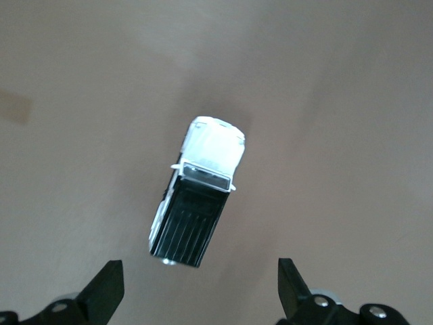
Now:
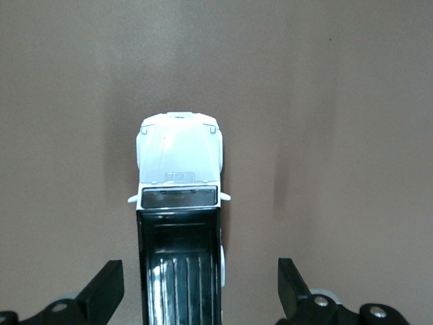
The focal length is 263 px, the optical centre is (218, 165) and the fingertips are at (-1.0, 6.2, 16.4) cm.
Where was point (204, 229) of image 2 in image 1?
[215, 202]
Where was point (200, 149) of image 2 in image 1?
[228, 150]
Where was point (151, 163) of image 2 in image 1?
[195, 148]
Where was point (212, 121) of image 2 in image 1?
[242, 136]
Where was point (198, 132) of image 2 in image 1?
[231, 139]
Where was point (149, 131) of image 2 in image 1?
[201, 127]
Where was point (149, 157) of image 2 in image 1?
[195, 144]
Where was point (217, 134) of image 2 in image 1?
[242, 146]
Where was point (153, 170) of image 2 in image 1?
[194, 153]
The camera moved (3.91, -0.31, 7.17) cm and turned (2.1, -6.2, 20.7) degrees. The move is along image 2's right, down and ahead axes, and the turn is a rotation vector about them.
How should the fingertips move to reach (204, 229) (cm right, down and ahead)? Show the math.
Match in image 1: (215, 202)
Lens distortion: small
Corrected for the turn = (215, 202) rotated by (-2.1, 6.2, -20.7) degrees = (258, 206)
Shift in x = 258 - 204 = 54 px
Pixels from centre = 258 - 218 = 40 px
Depth = (focal length · move right - pixels from centre · move ahead) / shift = (263 · 3.91 - 40 · 7.17) / 54 = (1028.33 - 286.8) / 54 = 741.53 / 54 = 13.7 cm
Right of the camera = (x - centre x) · depth / focal length = (204 - 218) · 13.7 / 263 = -0.7 cm
Down from the camera = (y - centre y) · depth / focal length = (229 - 165) · 13.7 / 263 = 3.3 cm
Offset = (right, down, depth) - fingertips = (-0.7, 3.3, 13.7) - (-1.0, 6.2, 16.4) = (0.3, -2.9, -2.7) cm
Between the fingers? no
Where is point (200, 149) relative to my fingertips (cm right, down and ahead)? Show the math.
Match in image 1: (228, 150)
Lens distortion: small
Corrected for the turn = (228, 150) rotated by (-2.1, 6.2, -20.7) degrees = (252, 152)
Shift in x = 252 - 200 = 52 px
Pixels from centre = 252 - 218 = 34 px
Depth = (focal length · move right - pixels from centre · move ahead) / shift = (263 · 3.91 - 34 · 7.17) / 52 = (1028.33 - 243.78) / 52 = 784.55 / 52 = 15.1 cm
Right of the camera = (x - centre x) · depth / focal length = (200 - 218) · 15.1 / 263 = -1.0 cm
Down from the camera = (y - centre y) · depth / focal length = (149 - 165) · 15.1 / 263 = -0.9 cm
Offset = (right, down, depth) - fingertips = (-1.0, -0.9, 15.1) - (-1.0, 6.2, 16.4) = (0.0, -7.1, -1.3) cm
Between the fingers? no
